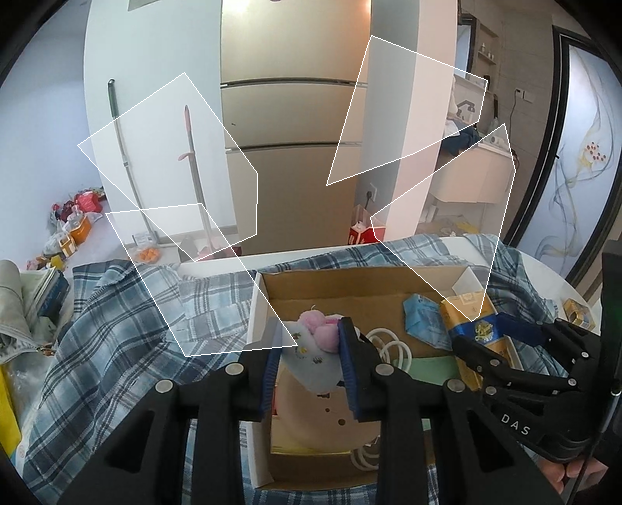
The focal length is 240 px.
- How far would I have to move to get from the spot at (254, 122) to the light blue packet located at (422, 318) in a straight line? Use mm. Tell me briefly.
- Looks like 797 millimetres.
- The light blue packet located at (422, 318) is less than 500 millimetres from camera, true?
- Yes.
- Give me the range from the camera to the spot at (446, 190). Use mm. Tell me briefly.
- 1188 millimetres.
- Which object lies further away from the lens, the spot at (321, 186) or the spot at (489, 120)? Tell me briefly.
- The spot at (489, 120) is the more distant one.
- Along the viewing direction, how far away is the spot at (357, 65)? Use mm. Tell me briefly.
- Estimated at 629 millimetres.
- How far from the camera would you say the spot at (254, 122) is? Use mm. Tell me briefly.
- The camera is 712 millimetres from the spot at (254, 122).
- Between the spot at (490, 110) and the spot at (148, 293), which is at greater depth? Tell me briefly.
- The spot at (490, 110), by depth.
